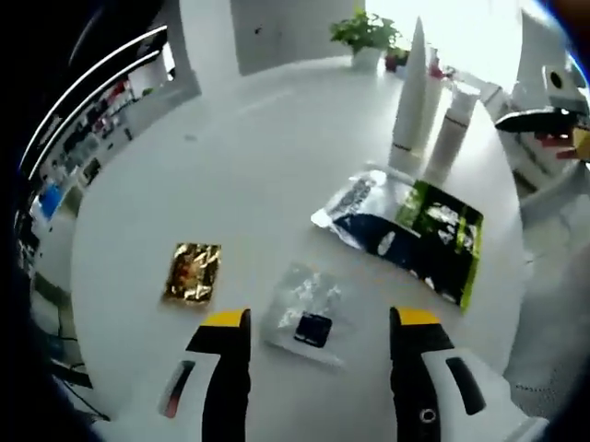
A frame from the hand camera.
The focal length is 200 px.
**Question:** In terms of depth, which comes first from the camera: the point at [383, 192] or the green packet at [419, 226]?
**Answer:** That would be the green packet at [419, 226].

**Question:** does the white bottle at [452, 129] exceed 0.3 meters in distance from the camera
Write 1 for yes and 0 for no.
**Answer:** 0

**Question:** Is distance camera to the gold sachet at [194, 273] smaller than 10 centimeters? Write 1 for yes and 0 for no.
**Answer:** 0

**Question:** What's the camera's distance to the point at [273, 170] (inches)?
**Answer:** Depth: 8.8 inches.

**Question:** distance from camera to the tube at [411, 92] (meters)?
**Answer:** That's 0.131 meters.

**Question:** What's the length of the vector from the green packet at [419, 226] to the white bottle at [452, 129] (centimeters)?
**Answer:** Close to 10.8 centimeters.

